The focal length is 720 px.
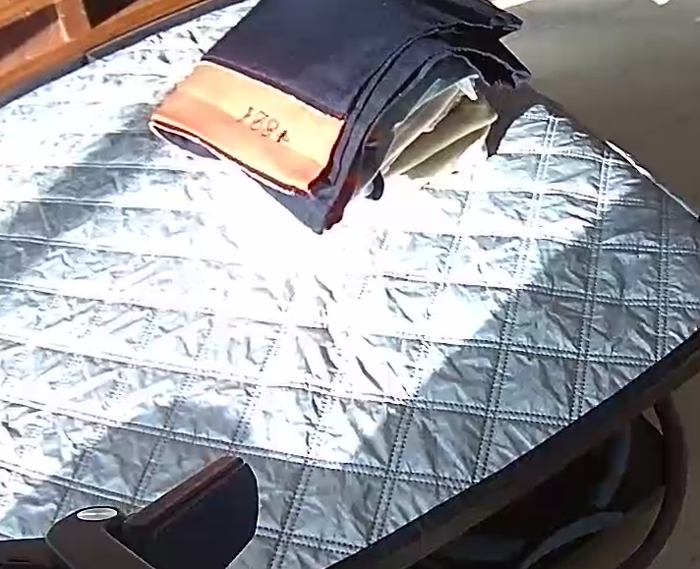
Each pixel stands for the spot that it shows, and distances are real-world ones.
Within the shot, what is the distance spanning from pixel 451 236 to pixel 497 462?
0.638 ft

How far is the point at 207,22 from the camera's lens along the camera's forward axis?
863 millimetres

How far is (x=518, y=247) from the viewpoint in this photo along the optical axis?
1.757 feet

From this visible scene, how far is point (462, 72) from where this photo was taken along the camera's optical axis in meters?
0.48

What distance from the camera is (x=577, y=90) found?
133.2cm

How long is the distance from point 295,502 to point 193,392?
0.377 ft

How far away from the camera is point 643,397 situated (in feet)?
1.47

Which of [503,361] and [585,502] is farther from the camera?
[585,502]

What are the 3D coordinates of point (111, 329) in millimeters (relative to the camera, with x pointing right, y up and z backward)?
(-187, -34, -550)

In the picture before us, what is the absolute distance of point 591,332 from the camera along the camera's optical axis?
18.66 inches

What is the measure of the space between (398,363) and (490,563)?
0.815ft

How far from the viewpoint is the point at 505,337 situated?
0.48 meters

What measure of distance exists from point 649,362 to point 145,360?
0.35 metres

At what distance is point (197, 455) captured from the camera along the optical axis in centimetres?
46.3

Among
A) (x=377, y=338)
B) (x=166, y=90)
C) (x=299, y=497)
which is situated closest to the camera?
(x=299, y=497)

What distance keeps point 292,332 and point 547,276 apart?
185 mm

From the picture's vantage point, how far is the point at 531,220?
55.1cm

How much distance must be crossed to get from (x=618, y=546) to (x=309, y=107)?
510 mm

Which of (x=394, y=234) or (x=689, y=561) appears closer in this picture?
(x=394, y=234)

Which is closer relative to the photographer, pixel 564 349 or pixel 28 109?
pixel 564 349

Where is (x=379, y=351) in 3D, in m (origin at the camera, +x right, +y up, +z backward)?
(0.020, -0.045, -0.493)

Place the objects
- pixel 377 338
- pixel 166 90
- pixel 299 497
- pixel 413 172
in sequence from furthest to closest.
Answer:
pixel 166 90
pixel 413 172
pixel 377 338
pixel 299 497

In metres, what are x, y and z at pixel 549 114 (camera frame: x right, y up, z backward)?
(0.178, 0.156, -0.640)
